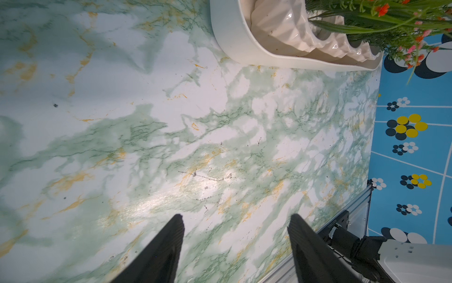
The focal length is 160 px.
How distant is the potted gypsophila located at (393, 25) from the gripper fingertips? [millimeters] 275 mm.
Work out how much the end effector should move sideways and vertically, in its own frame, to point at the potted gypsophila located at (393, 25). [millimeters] 193 mm to the right, then 111 mm up.
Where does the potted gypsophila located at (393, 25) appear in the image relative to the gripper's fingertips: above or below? Above.
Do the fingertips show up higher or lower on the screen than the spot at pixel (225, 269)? Higher.
